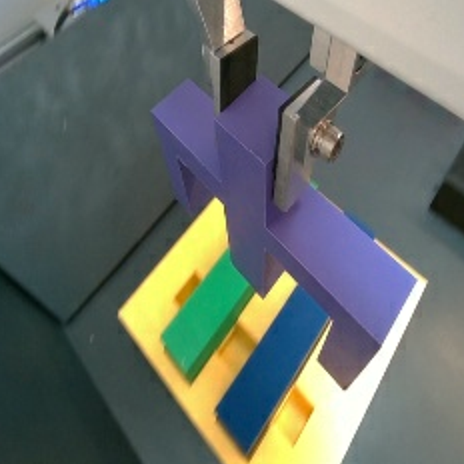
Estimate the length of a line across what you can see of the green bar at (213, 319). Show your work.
True span ≈ 4.6 cm
Edge pixels: (189, 301), (229, 331)
Span in the image = √((229 - 189)² + (331 - 301)²) = 50 px
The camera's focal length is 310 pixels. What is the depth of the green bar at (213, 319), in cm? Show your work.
Distance = focal length · true span / span in the image = 310 · 4.6 / 50 = 28.5 cm
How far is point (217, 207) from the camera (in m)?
0.378
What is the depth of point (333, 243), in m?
0.154
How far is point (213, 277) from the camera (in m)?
0.310
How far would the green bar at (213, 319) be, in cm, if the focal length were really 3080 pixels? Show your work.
Distance = focal length · true span / span in the image = 3080 · 4.6 / 50 = 283.4 cm
